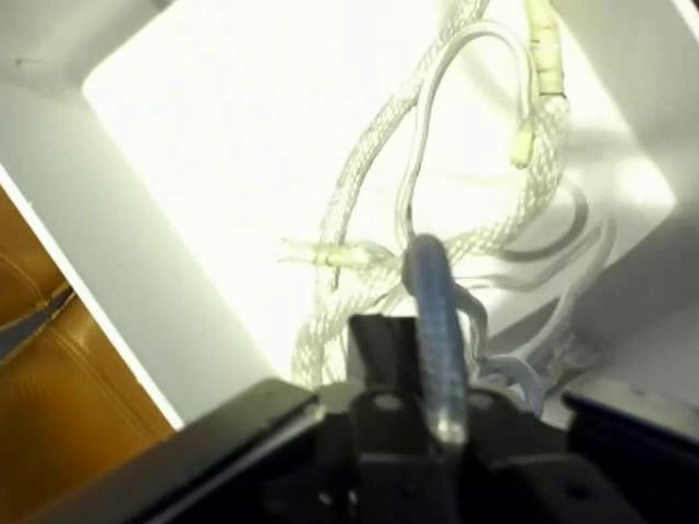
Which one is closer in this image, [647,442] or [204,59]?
[647,442]

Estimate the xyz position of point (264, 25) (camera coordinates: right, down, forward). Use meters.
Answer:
(-0.050, -0.138, 0.467)

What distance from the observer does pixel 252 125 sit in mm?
482

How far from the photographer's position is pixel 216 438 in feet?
0.38

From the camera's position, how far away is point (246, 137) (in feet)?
1.59

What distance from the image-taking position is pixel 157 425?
53.8 centimetres

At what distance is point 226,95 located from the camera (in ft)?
1.57

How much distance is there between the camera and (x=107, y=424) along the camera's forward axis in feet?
1.72

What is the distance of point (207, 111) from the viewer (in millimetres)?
482

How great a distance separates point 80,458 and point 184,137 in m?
0.21

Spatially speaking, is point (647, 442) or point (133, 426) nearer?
point (647, 442)

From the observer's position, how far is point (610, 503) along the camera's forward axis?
3.91 inches

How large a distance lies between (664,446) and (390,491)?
46 millimetres

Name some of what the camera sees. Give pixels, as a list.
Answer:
- pinched rope (437, 332)

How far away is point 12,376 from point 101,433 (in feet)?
0.23

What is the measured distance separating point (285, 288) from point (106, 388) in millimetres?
150

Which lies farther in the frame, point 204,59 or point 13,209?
point 13,209

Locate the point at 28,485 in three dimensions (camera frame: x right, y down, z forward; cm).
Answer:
(-19.1, 13.4, 45.5)
